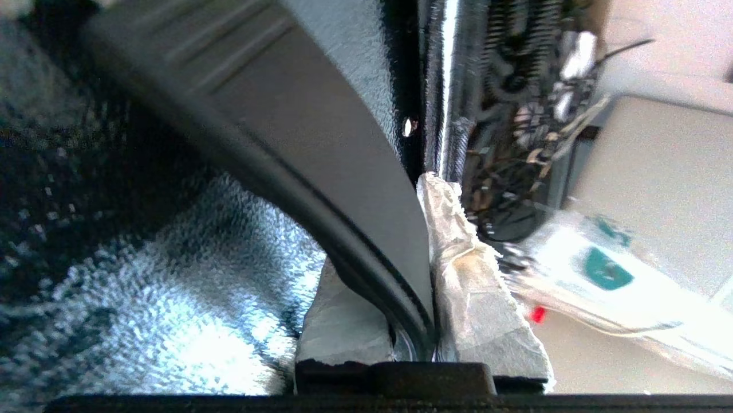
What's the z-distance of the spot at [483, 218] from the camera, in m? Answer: Roughly 0.810 metres.
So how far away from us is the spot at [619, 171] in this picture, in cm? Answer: Roughly 81.4 centimetres.
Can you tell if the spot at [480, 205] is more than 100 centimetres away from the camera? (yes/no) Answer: No.
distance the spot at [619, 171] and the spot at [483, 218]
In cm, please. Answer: Roughly 33.0 centimetres.
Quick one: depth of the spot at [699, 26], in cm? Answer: Roughly 68.9 centimetres.
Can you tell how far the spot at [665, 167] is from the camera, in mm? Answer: Roughly 782 millimetres.
